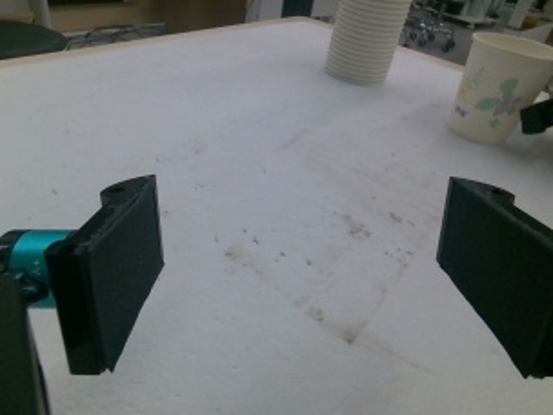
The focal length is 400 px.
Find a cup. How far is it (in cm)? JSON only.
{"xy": [513, 64], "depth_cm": 30.4}
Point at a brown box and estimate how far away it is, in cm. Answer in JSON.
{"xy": [204, 0], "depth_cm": 241.3}
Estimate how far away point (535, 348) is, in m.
0.072
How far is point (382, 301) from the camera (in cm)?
18.9
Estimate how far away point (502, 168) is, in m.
0.320
